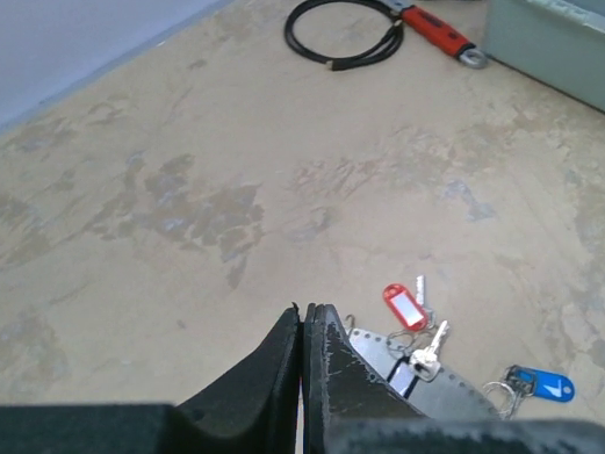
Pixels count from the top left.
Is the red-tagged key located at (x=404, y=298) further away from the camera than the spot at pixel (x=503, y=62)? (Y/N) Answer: N
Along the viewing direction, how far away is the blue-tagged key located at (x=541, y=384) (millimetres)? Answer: Approximately 389 mm
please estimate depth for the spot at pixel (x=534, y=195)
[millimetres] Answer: Approximately 493 mm
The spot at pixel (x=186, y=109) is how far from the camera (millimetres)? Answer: Approximately 590 mm
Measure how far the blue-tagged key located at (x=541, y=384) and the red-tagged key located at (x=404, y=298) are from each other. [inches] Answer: Approximately 5.2 in
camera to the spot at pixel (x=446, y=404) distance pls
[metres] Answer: Approximately 0.387 m
